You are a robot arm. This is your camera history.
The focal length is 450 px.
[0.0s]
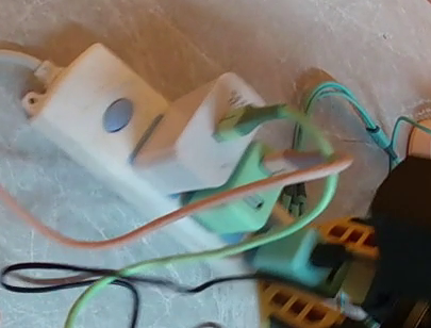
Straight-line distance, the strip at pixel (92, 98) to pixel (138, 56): 7.2 cm.
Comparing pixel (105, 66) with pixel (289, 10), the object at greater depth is pixel (289, 10).
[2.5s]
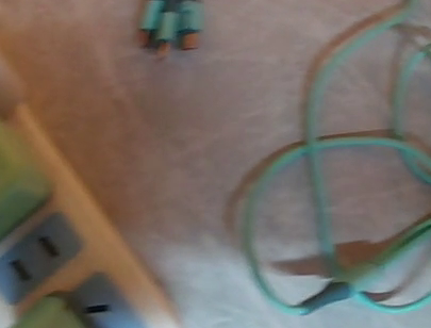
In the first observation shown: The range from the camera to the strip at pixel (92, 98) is 20.6 cm.
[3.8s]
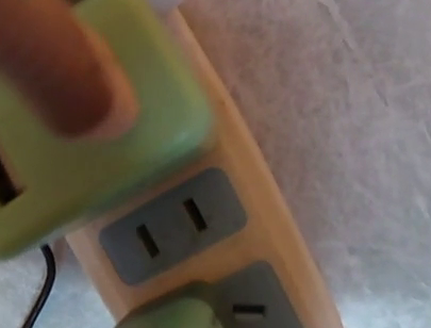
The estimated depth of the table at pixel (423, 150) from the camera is 12.7 cm.
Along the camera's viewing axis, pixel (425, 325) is 13.0 cm out.
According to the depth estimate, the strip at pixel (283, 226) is 10.1 cm from the camera.
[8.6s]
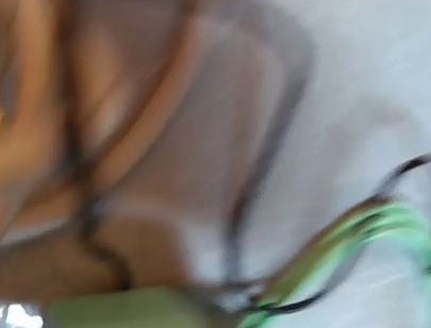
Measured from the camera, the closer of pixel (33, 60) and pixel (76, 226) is pixel (33, 60).
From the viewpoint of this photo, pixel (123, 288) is 11.7 cm away.
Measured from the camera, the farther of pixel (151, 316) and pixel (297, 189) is pixel (297, 189).
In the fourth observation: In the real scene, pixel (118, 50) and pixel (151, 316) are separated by 6.4 cm, point to point.
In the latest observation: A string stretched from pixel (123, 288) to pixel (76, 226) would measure 2.2 cm.
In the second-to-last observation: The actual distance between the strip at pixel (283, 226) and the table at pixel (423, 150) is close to 5.8 cm.
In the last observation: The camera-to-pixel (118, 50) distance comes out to 10.6 cm.
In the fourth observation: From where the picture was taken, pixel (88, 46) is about 10.3 cm away.
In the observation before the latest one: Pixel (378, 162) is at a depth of 12.8 cm.
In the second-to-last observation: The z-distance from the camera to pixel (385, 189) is 12.8 cm.
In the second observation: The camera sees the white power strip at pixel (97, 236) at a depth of 14.0 cm.
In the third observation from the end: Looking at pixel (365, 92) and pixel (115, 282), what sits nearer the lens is pixel (115, 282).
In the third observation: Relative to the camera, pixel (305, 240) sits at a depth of 13.0 cm.
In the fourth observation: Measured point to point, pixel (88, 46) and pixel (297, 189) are 7.4 cm apart.
